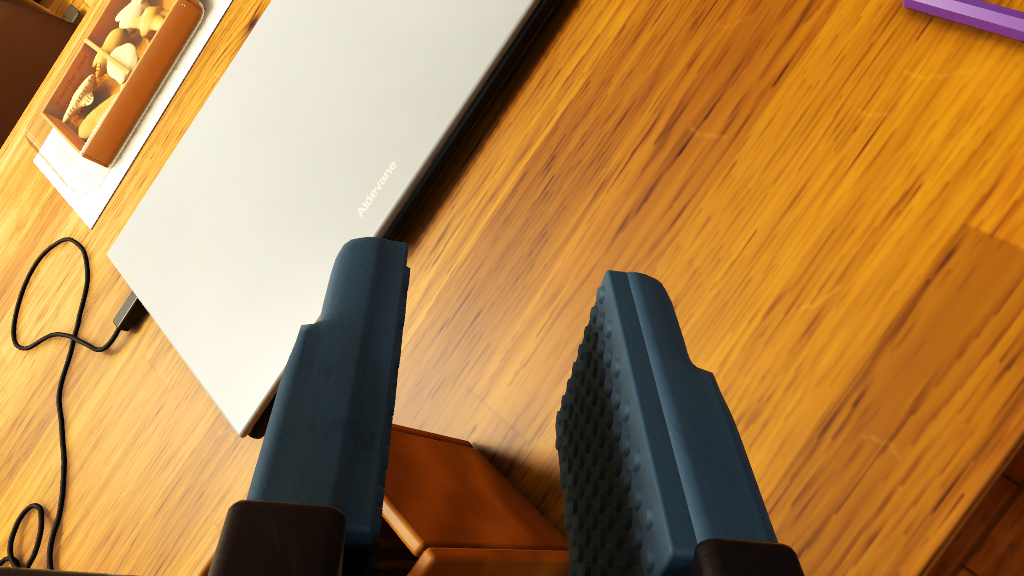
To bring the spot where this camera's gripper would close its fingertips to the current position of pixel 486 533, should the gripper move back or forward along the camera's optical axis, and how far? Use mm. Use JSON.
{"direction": "forward", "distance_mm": 135}

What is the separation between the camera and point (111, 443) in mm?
497

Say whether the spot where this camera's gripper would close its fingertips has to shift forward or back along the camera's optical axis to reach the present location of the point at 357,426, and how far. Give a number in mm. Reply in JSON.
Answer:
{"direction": "back", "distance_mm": 45}

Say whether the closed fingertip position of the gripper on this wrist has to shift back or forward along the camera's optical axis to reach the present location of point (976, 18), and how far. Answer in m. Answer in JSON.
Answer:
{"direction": "forward", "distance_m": 0.154}

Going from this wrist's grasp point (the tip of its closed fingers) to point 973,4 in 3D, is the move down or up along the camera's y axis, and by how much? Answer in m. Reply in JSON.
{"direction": "up", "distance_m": 0.117}

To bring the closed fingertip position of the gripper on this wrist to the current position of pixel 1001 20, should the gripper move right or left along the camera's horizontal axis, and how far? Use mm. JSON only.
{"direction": "right", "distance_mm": 186}

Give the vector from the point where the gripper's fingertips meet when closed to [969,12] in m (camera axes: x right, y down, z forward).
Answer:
(0.178, -0.114, 0.156)

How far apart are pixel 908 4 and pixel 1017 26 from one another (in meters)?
0.041

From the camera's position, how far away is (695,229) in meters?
0.328

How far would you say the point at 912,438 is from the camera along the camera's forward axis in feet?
0.862

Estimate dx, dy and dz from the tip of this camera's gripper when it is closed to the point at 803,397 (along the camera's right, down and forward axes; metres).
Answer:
(0.114, 0.032, 0.154)

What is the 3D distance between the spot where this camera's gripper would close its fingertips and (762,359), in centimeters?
19.6

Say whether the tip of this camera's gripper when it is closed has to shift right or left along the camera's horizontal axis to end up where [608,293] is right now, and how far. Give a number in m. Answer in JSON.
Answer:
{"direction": "right", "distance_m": 0.019}

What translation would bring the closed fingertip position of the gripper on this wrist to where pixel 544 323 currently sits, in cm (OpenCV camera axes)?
(1.9, 0.7, 22.2)

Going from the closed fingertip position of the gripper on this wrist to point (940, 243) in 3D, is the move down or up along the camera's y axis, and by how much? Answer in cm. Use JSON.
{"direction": "up", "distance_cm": 2.6}

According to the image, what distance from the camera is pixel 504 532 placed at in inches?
10.92

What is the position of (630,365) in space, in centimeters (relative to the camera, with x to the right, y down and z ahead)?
(1.6, 1.1, 10.4)

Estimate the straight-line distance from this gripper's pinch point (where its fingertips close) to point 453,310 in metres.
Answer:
0.254
